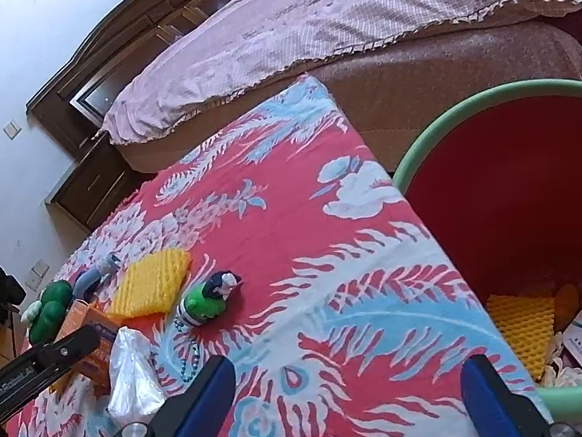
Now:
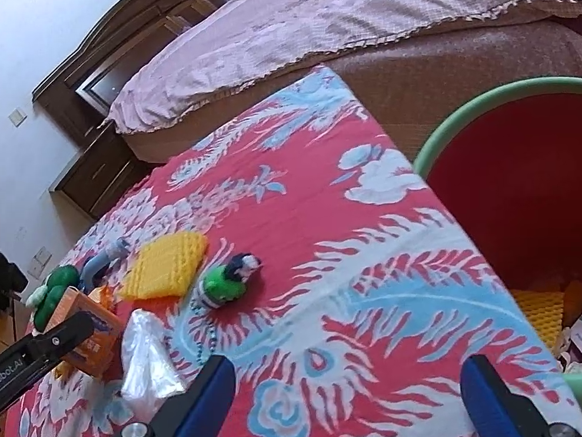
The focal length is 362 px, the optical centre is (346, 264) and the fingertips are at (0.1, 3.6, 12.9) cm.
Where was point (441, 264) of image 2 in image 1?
[414, 280]
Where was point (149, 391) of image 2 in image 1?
[134, 408]
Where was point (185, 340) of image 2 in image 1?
[170, 356]
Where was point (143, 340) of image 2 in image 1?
[129, 357]
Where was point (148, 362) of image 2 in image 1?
[133, 379]
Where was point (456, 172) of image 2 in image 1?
[442, 178]
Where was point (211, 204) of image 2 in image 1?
[196, 219]
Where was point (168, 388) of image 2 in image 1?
[153, 405]
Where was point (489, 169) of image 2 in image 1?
[475, 175]
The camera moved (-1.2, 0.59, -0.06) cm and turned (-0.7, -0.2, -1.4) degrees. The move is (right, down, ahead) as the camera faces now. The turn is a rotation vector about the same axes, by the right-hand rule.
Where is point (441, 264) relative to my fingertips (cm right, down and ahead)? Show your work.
Match in image 1: (414, 280)
Lens distortion: small
Without the rotation = (414, 280) rotated by (0.7, 0.2, 1.4) degrees = (415, 277)
Parallax in x = 415 - 441 = -26 px
Pixels from centre = 415 - 346 = 69 px
Depth = (focal length · move right - pixels from centre · move ahead) / parallax = (362 · (-1.2) - 69 · (-0.06)) / (-26) = (-434.4 - (-4.14)) / (-26) = -430.26 / (-26) = 16.5 cm
Right of the camera = (x - centre x) · depth / focal length = (441 - 346) · 16.5 / 362 = 4.3 cm
Down from the camera = (y - centre y) · depth / focal length = (264 - 264) · 16.5 / 362 = 0.0 cm
Offset = (right, down, depth) - fingertips = (4.3, 0.0, 16.5) - (0.1, 3.6, 12.9) = (4.2, -3.6, 3.6) cm
Would the fingertips close on that exact spot? no
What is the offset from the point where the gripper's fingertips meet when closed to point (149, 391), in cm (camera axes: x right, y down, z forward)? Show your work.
Match in image 1: (134, 408)
Lens distortion: too large to triangulate
Depth by eye ≈ 16.5 cm
Right of the camera ≈ -10.6 cm
Down from the camera ≈ 6.8 cm
Offset = (right, down, depth) - fingertips = (-10.6, 6.8, 16.5) - (0.1, 3.6, 12.9) = (-10.7, 3.2, 3.6) cm
Would the fingertips close on that exact spot? no
